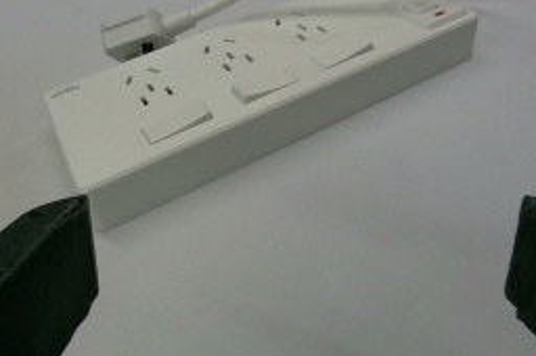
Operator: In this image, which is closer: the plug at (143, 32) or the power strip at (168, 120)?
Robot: The nearer one is the power strip.
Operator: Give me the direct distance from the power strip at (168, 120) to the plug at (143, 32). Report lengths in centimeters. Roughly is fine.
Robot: About 8 centimeters apart.
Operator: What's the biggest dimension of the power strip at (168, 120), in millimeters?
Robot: I'd guess 206 millimeters.
